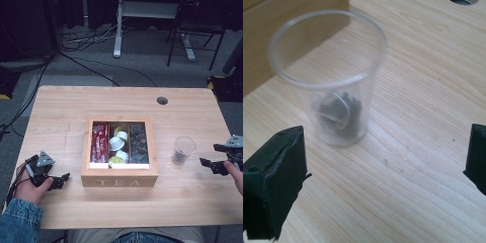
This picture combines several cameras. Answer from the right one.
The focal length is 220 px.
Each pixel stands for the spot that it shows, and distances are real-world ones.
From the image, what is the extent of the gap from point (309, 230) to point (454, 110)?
171 mm

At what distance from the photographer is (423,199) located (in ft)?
0.578

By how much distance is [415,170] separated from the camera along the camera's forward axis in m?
0.189

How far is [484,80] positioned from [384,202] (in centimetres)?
17.6

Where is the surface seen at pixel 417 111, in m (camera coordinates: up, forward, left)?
(0.010, 0.220, -0.054)

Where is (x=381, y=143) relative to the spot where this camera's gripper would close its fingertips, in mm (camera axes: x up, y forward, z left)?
(-13, 90, -5)

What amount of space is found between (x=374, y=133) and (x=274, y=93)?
0.113m

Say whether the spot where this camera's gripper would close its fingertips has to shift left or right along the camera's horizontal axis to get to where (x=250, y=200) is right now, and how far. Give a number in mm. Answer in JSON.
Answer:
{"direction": "left", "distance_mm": 43}

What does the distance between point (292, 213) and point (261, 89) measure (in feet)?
0.438

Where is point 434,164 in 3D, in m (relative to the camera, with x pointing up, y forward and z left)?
(-0.038, 0.191, -0.062)

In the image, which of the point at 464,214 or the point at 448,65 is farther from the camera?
the point at 448,65

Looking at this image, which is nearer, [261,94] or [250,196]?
[250,196]

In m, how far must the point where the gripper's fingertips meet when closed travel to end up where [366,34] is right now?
0.078

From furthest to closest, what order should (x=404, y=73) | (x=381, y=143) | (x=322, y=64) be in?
(x=404, y=73), (x=322, y=64), (x=381, y=143)

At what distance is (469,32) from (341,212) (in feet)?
0.892

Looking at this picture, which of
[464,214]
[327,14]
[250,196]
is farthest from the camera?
[464,214]

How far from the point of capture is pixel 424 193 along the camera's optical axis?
7.01 inches

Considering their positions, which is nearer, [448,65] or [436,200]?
[436,200]

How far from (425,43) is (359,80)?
0.185m

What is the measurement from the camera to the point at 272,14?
203 millimetres

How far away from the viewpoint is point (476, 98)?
0.230 meters

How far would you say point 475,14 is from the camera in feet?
1.019

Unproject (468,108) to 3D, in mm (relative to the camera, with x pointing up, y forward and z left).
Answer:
(13, 223, -106)

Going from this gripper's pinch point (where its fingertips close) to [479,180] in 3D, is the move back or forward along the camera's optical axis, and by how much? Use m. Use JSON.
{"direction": "back", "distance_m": 0.029}

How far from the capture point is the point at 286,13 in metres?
0.214

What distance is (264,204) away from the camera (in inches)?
2.47

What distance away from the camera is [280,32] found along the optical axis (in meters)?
0.137
